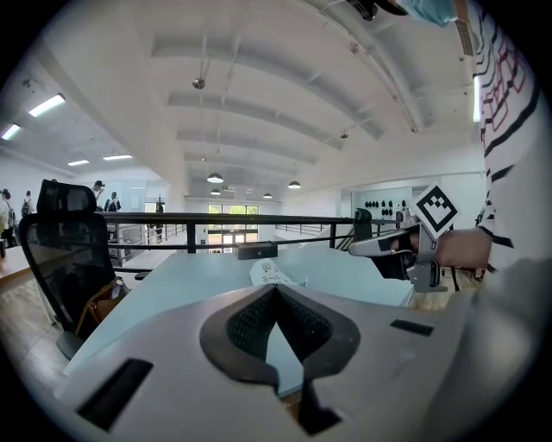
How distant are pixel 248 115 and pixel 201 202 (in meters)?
4.65

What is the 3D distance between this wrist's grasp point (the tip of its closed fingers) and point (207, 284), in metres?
0.44

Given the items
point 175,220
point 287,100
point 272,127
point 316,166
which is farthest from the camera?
point 316,166

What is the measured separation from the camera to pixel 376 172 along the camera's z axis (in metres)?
3.75

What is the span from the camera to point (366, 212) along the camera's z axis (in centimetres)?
142.9

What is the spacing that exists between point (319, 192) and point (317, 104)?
378.9cm

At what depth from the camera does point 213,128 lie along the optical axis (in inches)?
136.21

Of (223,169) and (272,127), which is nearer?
(272,127)

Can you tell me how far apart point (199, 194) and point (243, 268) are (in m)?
6.71

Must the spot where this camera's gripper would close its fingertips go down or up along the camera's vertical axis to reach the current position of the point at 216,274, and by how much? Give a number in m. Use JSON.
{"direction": "down", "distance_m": 0.175}

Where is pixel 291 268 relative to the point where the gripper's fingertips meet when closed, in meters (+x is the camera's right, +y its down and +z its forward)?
(0.077, 0.184, 0.526)

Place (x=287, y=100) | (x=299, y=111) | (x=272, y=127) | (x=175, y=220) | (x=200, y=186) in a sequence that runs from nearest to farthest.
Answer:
(x=175, y=220), (x=287, y=100), (x=299, y=111), (x=272, y=127), (x=200, y=186)

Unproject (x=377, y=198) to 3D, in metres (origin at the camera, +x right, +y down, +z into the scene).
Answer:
(4.673, -1.017, 5.049)

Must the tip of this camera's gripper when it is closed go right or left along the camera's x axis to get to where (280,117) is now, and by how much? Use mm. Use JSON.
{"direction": "right", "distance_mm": 160}

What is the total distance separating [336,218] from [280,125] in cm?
345.3

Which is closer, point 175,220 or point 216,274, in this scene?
point 216,274

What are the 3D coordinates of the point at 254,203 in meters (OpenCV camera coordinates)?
(-1.097, -0.931, 6.696)

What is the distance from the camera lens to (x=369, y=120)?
9.042 ft

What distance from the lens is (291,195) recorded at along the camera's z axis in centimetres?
685.0

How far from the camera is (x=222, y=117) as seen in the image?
3.08m

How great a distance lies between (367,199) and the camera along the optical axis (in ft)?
17.66

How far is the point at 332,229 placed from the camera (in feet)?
4.88

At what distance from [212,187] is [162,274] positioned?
22.064ft

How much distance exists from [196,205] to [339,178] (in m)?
6.67

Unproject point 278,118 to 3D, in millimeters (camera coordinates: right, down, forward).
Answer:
(90, -3022, 3271)

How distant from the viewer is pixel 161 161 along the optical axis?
9.490 feet
